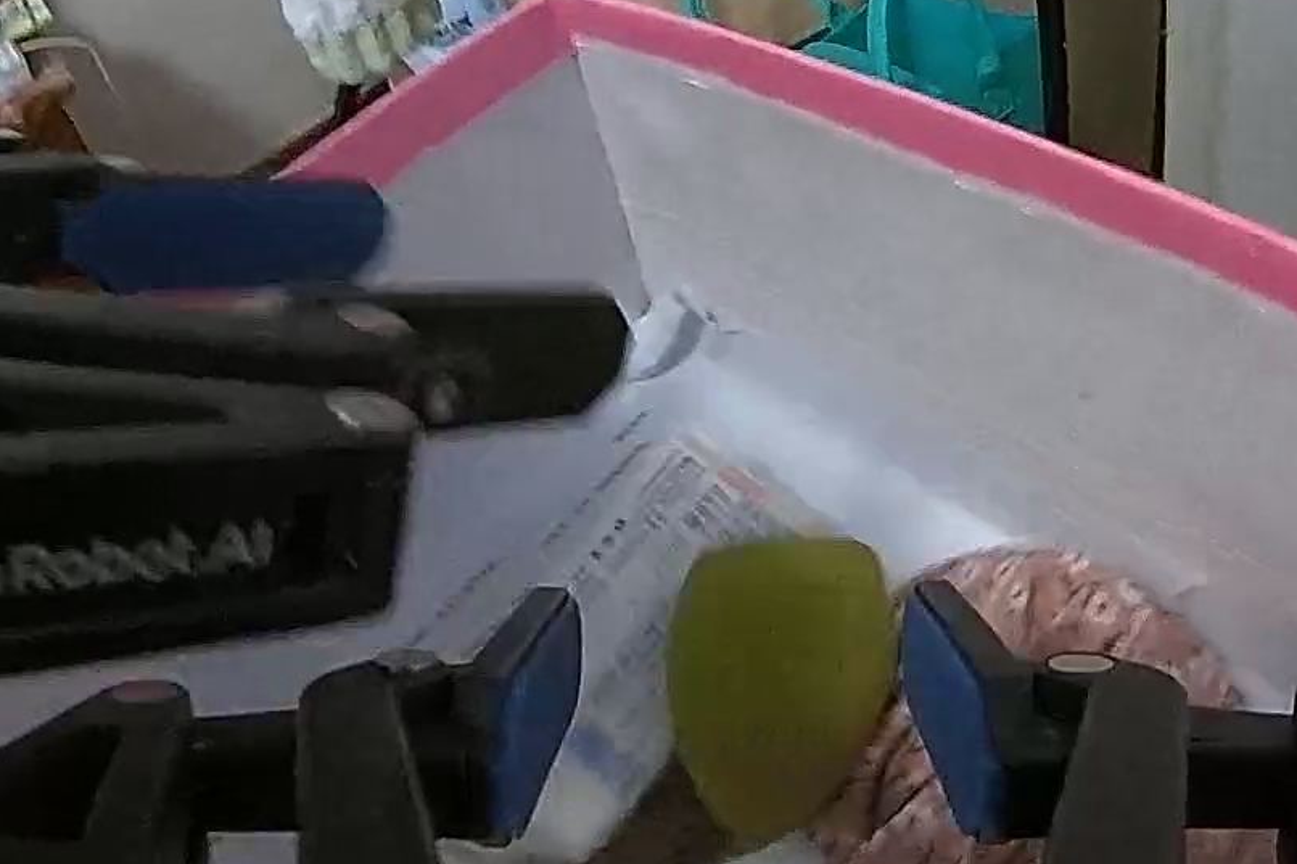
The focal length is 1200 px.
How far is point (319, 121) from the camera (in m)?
1.52
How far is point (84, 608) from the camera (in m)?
0.08
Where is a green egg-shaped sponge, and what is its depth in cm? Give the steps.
Position in the image: (784, 631)
Edge pixels: (782, 539), (782, 835)
Apparent span = 835 - 539 = 296 px
Actual span: about 5.3 cm
Depth = focal length * actual span / apparent span = 1200 * 5.3 / 296 = 21.5 cm
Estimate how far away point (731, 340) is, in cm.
28.2
